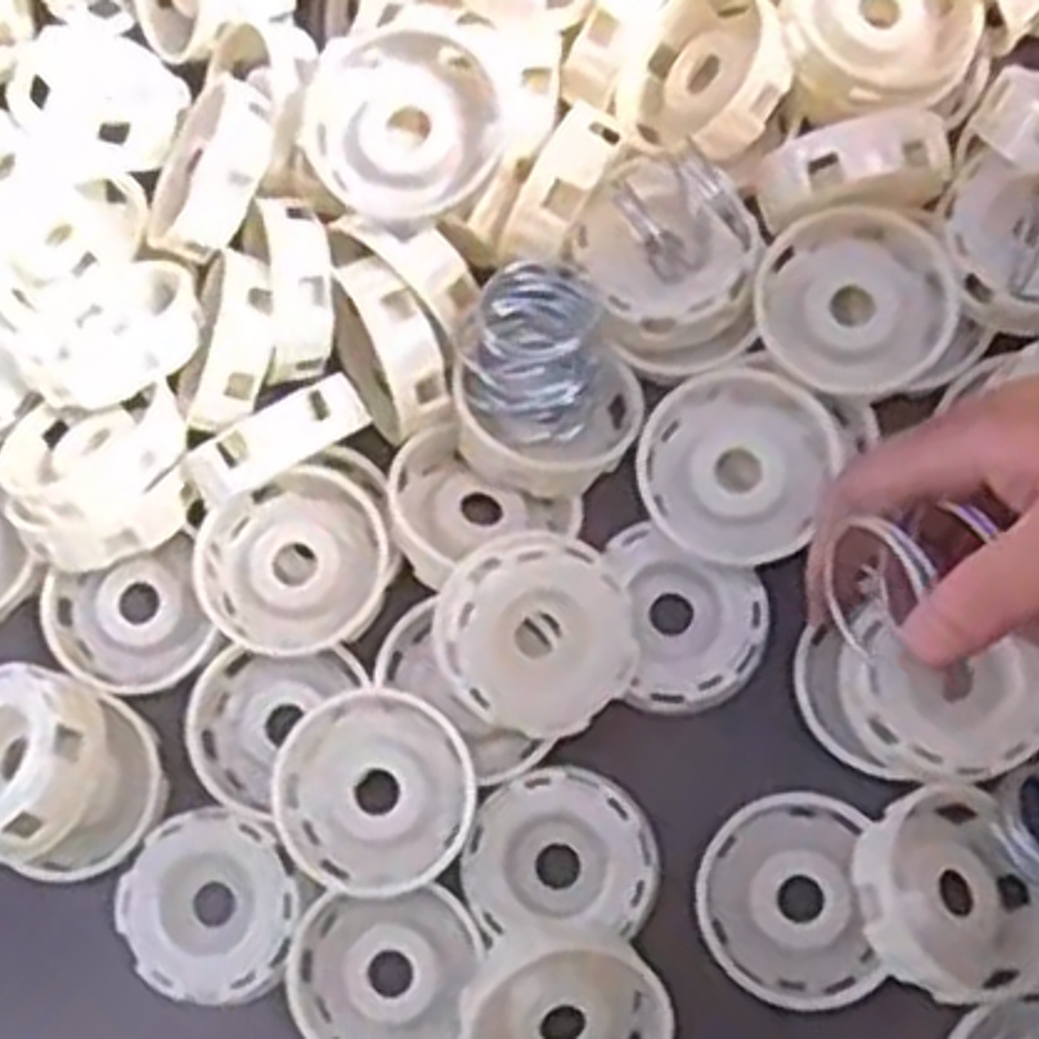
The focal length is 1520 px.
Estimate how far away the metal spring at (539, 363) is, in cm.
48.6
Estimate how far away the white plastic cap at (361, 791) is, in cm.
45.9
